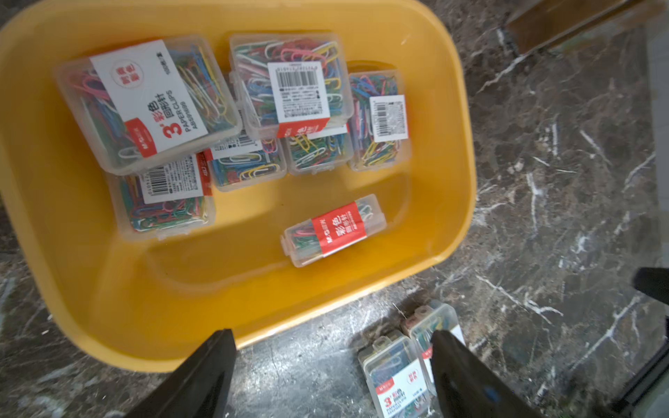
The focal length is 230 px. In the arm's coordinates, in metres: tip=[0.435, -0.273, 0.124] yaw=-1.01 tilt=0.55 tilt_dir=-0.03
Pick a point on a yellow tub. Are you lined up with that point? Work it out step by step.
Yellow tub: pixel (138, 299)
Spot straight below the gripper: (303, 292)
Offset right in the picture: about -0.093 m
Offset up in the picture: about 0.001 m
Picture right, in the arm's axes = (cos(yaw), sin(yaw)) = (cos(-1.01), sin(-1.01)) = (0.532, -0.847)
Picture up, in the arm's axes = (-sin(yaw), cos(yaw)) = (0.847, 0.532)
Move = offset right * picture right + offset up * picture up = -0.093 * (0.532, -0.847) + 0.001 * (0.847, 0.532) = (-0.049, 0.079) m
New position = tip + move = (0.435, -0.273) + (-0.049, 0.079) = (0.386, -0.194) m
Distance to move = sqrt((-0.049)^2 + 0.079^2) = 0.093 m
Lined up (within 0.02 m)? 0.093 >= 0.02, so no
